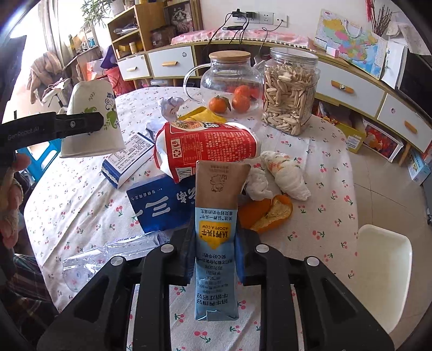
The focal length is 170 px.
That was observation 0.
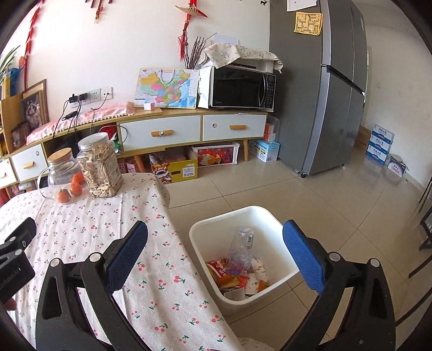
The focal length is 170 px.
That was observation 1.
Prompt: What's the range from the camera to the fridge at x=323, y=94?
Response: 0.799 metres

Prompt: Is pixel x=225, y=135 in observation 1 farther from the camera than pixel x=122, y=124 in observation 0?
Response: yep

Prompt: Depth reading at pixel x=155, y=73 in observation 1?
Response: 0.909 metres

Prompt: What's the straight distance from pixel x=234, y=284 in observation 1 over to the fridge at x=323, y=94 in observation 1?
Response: 1.116 metres

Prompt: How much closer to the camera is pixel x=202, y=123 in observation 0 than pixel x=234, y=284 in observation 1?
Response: 0.264 metres

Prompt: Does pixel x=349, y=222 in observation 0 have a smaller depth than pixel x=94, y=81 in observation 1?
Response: yep

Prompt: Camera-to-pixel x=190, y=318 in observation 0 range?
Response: 0.128 metres

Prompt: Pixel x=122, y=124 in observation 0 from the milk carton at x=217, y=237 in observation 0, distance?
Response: 0.405 metres

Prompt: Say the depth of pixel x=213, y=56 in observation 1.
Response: 0.722 metres

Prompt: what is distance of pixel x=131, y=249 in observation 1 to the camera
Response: 0.080 metres

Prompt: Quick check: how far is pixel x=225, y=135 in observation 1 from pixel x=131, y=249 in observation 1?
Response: 1.044 metres

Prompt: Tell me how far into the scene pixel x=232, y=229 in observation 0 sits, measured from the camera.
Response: 0.093 metres

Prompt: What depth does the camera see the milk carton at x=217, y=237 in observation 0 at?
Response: 0.091 metres

